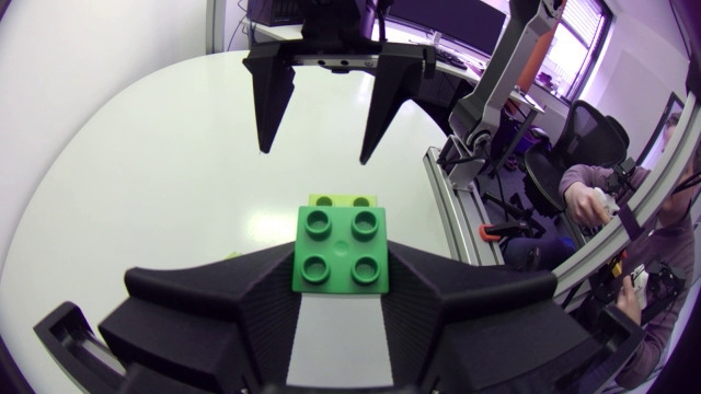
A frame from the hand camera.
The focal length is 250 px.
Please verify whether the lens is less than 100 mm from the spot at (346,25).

no

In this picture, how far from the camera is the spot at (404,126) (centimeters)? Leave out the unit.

59.9

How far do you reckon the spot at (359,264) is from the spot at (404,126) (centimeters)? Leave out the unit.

56.5

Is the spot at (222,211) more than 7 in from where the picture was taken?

yes

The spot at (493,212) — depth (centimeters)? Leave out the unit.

142.1

